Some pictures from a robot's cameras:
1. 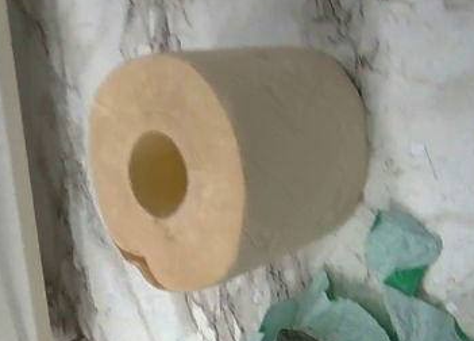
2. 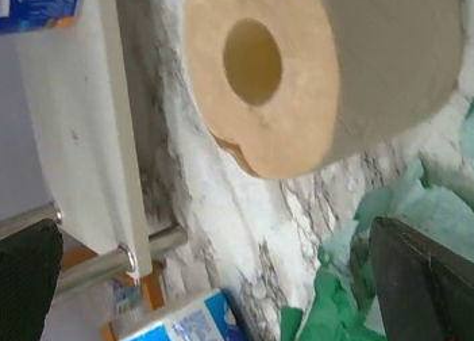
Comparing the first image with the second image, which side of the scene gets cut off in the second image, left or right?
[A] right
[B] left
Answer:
A
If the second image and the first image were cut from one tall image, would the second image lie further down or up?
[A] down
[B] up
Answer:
A
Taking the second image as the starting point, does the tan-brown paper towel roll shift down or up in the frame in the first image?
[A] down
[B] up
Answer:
A
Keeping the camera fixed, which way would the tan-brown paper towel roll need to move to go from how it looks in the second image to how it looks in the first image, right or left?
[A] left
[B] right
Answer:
A
